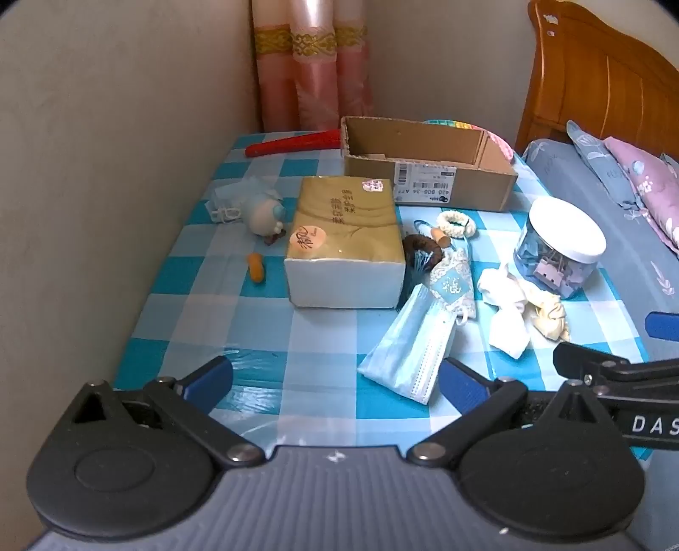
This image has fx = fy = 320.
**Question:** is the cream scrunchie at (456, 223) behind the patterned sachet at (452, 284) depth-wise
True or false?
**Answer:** true

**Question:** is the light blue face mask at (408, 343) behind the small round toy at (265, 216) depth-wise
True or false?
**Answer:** false

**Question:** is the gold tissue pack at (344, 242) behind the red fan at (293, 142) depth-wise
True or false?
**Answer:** false

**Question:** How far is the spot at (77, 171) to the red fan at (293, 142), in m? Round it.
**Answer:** 0.38 m or so.

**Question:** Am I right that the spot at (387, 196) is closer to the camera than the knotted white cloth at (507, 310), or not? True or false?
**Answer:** false

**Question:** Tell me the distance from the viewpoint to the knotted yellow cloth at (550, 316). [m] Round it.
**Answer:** That's 0.25 m.

